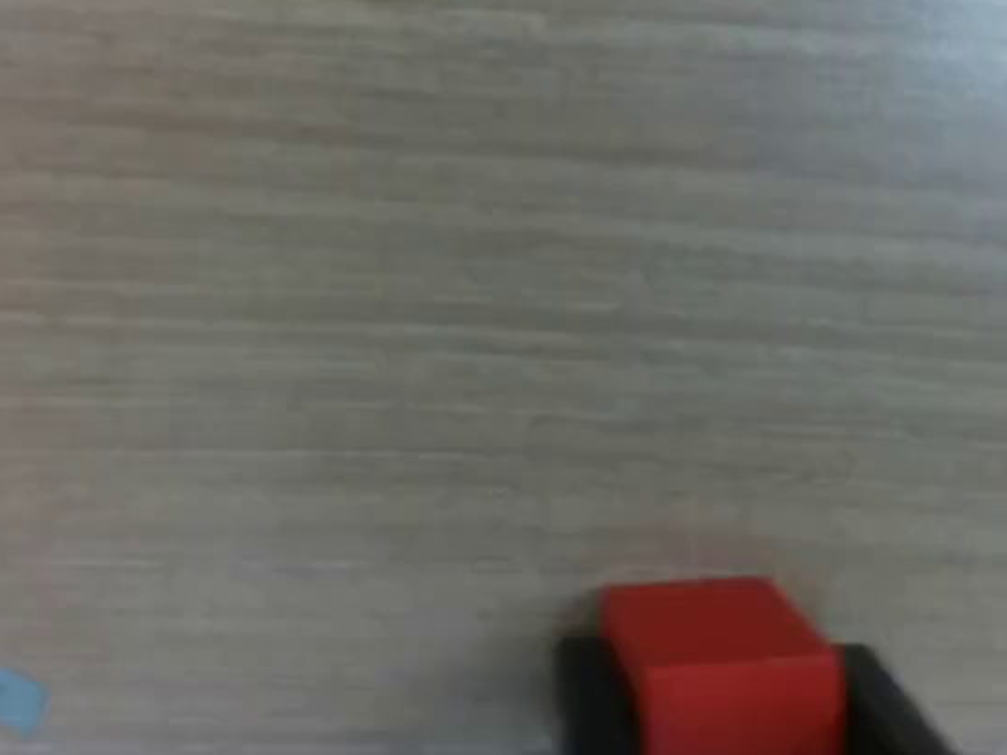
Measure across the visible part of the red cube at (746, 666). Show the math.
True size ≈ 2.6 cm
Endpoints: (623, 666), (840, 666)
Size in the image = 840 − 623 = 217 px
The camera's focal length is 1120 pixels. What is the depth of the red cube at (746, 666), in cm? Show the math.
Distance from the camera = focal length × true size ÷ size in the image = 1120 × 2.6 ÷ 217 = 13.4 cm
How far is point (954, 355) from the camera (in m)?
0.159
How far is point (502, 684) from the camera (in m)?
0.163
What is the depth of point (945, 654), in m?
0.168
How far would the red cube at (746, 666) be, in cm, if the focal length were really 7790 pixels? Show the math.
Distance from the camera = focal length × true size ÷ size in the image = 7790 × 2.6 ÷ 217 = 93.3 cm
